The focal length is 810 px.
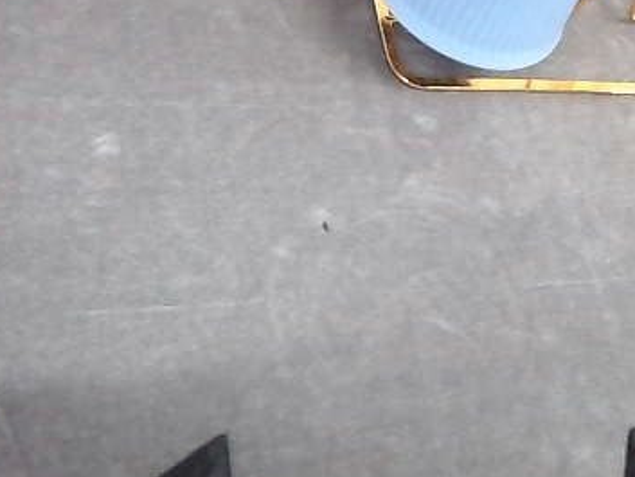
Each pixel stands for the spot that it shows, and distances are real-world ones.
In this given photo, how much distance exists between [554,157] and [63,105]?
0.648 feet

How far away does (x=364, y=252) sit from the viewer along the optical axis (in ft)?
1.01

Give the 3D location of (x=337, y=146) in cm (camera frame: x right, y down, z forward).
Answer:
(0.8, -3.6, 32.6)

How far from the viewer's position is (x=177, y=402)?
0.27 meters

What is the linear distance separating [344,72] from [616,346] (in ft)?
0.52

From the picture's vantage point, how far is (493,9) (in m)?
0.29

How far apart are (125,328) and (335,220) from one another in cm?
8.5

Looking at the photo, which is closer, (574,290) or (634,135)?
(574,290)

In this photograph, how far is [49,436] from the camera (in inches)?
9.97

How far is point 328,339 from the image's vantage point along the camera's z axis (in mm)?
288

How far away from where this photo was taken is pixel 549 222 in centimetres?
33.5

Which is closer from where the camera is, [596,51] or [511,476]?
[511,476]

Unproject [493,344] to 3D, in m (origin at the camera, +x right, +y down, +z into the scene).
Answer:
(0.066, 0.040, 0.302)

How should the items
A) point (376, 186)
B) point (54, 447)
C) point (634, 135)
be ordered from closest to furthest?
point (54, 447)
point (376, 186)
point (634, 135)

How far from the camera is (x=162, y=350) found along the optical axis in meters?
0.27

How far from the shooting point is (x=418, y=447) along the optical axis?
10.90 inches

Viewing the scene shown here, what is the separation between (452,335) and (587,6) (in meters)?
0.20

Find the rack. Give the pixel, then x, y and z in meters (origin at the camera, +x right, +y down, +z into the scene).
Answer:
(589, 85), at (0.127, -0.072, 0.374)
